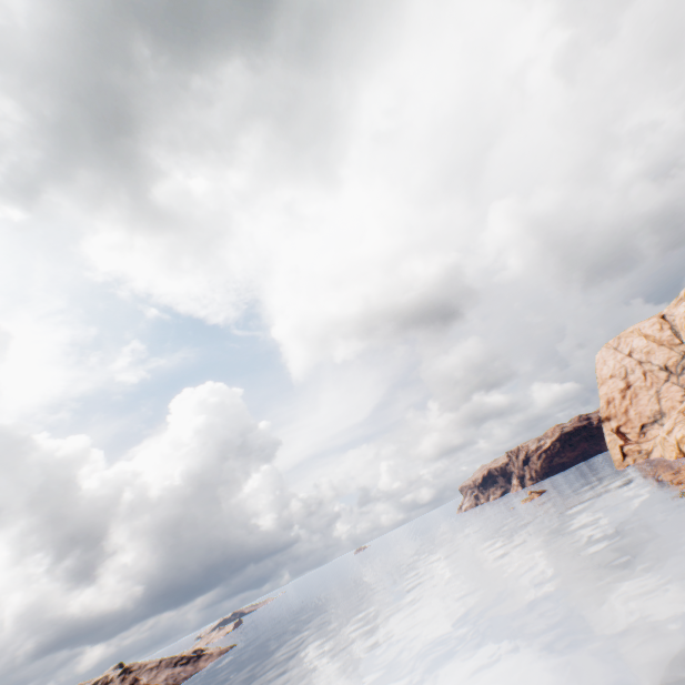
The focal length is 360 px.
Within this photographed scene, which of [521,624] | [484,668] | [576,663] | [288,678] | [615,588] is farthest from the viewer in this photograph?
[288,678]

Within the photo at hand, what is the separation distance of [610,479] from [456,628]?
59.8 meters

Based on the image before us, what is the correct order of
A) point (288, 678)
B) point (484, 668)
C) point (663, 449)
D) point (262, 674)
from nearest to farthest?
point (484, 668) < point (288, 678) < point (262, 674) < point (663, 449)

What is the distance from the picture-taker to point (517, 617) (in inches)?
1313

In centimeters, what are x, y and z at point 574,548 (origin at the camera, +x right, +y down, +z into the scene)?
(2918, 2594, 4415)

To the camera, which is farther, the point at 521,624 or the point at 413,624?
the point at 413,624

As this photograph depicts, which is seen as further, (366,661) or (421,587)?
(421,587)

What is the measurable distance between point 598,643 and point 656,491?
39.0m

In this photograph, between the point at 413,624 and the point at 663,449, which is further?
the point at 663,449

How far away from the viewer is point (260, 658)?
243ft

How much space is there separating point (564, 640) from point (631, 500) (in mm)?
38043

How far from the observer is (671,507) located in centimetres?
4135

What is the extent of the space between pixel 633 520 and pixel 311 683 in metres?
44.8

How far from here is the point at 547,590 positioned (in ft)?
118

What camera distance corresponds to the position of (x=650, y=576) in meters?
28.6

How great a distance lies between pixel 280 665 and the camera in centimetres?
6053

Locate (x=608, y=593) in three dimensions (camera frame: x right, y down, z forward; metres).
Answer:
(22.31, 20.98, 29.37)

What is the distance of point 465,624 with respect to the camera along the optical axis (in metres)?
38.0

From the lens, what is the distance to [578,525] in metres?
53.4

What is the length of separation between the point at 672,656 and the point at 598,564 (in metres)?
19.3

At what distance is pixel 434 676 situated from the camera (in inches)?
1196

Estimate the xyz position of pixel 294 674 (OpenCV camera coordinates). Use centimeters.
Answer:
(-675, 4780, 5138)

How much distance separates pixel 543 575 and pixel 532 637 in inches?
579
